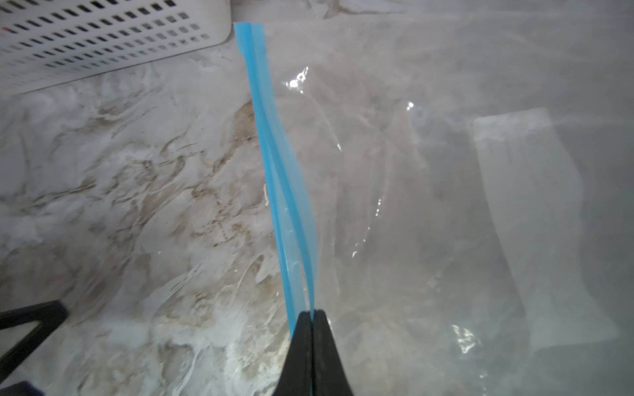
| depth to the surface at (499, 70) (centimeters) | 17.2 |
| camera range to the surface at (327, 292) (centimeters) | 17.3 |
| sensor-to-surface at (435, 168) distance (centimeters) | 17.1 |
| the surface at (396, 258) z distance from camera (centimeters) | 16.8 |
